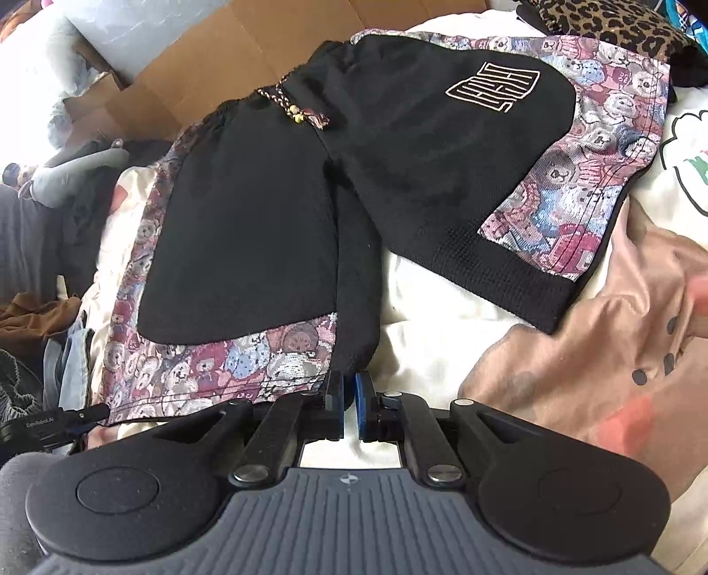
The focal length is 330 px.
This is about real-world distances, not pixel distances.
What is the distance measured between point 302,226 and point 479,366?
0.576ft

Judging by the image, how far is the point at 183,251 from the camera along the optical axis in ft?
1.103

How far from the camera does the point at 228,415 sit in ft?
0.251

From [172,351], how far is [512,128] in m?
0.360

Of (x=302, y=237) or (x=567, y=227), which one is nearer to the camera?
(x=567, y=227)

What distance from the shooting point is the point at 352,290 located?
21.2 centimetres

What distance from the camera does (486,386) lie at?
15.0 cm

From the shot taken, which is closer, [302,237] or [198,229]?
[302,237]

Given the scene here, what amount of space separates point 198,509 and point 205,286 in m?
0.274

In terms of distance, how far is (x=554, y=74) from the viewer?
0.737ft

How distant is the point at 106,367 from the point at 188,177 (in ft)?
0.940

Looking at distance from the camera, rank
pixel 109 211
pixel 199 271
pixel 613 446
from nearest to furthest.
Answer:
pixel 613 446 → pixel 199 271 → pixel 109 211

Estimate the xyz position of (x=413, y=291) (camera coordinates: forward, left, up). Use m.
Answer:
(0.205, -0.040, 0.005)

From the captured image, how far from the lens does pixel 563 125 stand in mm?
206

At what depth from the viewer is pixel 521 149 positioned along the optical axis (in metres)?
0.213

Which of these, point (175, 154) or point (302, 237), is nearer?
point (302, 237)

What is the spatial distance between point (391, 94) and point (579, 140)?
0.211 metres

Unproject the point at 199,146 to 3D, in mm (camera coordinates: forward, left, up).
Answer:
(452, 244, 249)

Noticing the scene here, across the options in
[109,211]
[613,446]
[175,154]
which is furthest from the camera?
[109,211]

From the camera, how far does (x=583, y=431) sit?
0.407 ft

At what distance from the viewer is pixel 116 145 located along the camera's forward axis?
60.4 cm

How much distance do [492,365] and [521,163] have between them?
156mm

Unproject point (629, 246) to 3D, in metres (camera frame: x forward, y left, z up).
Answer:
(0.128, -0.151, 0.029)
